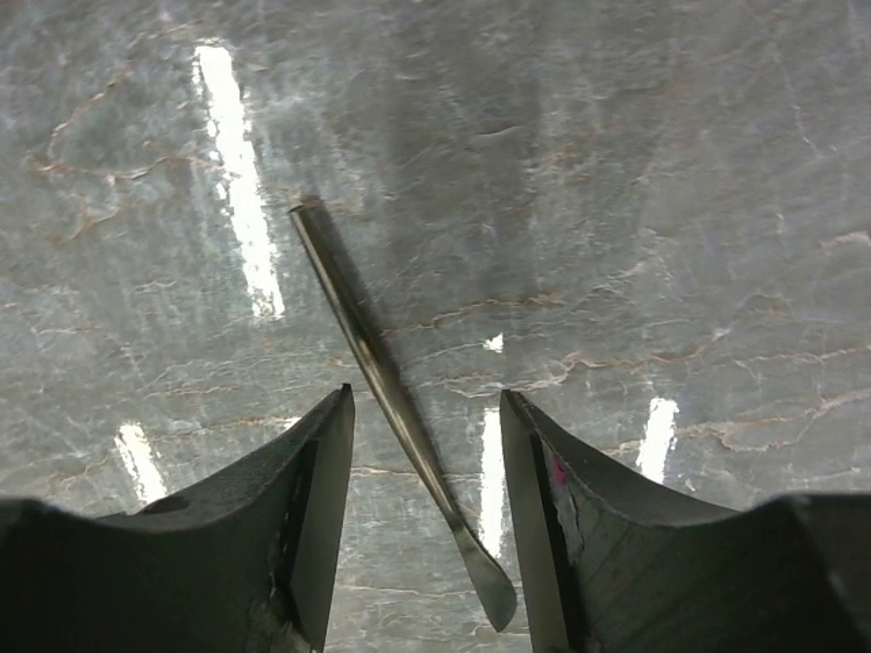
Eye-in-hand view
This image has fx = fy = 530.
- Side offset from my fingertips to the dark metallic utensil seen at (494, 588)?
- right 2.9 cm
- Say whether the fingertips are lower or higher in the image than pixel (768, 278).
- lower
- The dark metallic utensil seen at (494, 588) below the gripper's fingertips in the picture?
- yes
